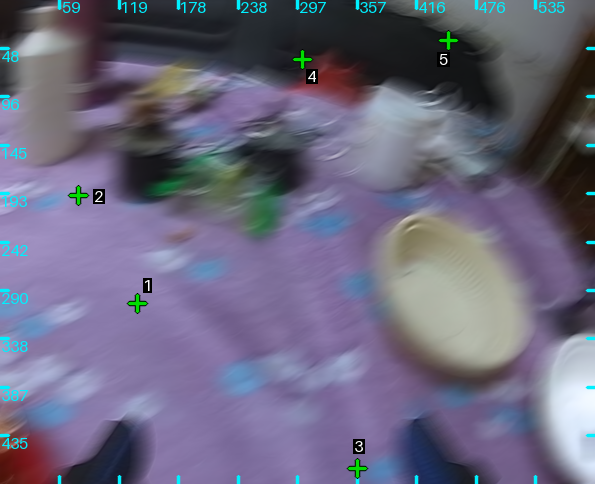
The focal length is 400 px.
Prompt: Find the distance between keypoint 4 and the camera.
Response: Approx. 1.315 m

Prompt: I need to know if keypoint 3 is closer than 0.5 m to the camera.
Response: Yes

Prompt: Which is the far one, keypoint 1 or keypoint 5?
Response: Keypoint 5

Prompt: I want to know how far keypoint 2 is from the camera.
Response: Approx. 0.329 m

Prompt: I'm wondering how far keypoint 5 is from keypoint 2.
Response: Approx. 1.503 m

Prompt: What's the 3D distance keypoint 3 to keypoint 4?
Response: Approx. 1.346 m

